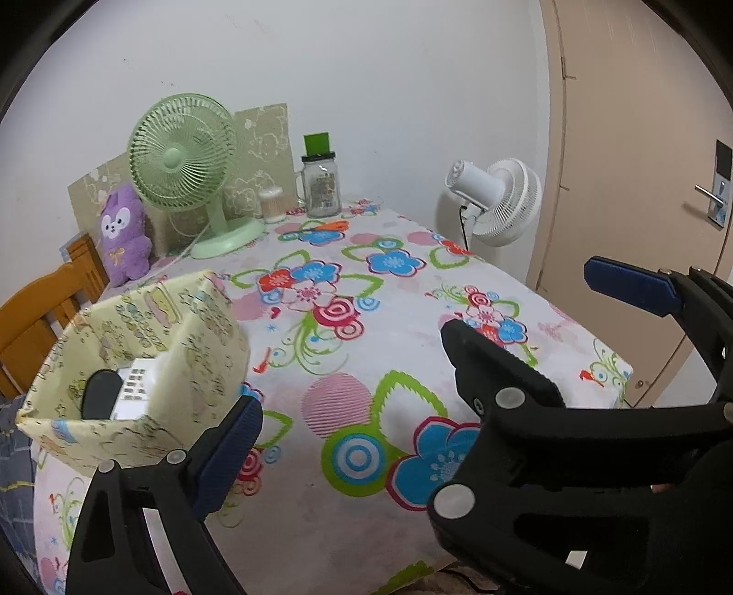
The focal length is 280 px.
In camera coordinates, the spot at column 515, row 255 has a depth of 46 inches.
The distance from the camera to the spot at column 514, row 236 is 27 inches.
Relative to the camera, the spot at column 424, row 235 is deeper than the spot at column 133, row 349 by 9 inches.
From the spot at column 487, row 530 to the spot at column 175, row 351 it is 6 inches.
In this image, the depth of the spot at column 414, row 107 is roughly 24 inches.
